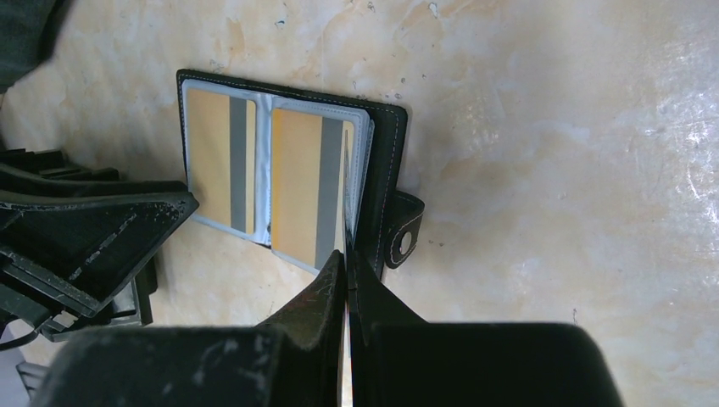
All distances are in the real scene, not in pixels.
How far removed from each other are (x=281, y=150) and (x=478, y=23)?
0.11m

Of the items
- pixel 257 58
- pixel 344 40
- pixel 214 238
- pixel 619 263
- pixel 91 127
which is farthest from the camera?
pixel 91 127

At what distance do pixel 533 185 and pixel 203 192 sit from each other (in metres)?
0.20

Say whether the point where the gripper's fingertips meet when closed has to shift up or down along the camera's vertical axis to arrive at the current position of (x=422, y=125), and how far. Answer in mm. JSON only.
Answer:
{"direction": "up", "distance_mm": 59}

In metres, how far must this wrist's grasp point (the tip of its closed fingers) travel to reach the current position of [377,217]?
0.04

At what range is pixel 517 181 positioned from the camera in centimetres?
16.0

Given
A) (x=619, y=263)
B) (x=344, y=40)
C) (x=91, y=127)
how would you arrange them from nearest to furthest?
(x=619, y=263)
(x=344, y=40)
(x=91, y=127)

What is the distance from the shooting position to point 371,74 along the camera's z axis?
178 millimetres

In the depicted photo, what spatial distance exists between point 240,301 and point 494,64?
236mm

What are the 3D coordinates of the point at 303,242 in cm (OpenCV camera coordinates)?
(-3.2, 2.1, 20.8)

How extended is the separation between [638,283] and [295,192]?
0.537 feet

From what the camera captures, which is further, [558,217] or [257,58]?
[257,58]

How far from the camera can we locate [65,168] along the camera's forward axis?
13.27 inches

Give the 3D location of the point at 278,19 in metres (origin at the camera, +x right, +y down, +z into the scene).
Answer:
(-0.043, -0.099, 0.194)

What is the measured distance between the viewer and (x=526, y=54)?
0.475 ft

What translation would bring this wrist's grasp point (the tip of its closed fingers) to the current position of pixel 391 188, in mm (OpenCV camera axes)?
(19, -29, 29)

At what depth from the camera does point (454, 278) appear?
0.19m

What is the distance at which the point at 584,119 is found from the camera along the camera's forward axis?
0.14 meters

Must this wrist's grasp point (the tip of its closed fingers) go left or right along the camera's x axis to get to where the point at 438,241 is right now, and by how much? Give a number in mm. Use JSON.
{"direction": "right", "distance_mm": 44}

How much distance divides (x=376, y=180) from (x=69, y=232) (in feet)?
0.57

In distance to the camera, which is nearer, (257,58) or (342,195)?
(342,195)

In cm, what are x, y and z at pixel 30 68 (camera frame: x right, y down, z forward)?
(-27.8, -11.6, 30.6)

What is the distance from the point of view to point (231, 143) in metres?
0.22

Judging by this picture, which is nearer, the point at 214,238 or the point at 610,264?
the point at 610,264

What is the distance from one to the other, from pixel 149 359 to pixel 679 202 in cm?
17.2

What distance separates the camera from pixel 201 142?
9.19 inches

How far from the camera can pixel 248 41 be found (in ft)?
0.68
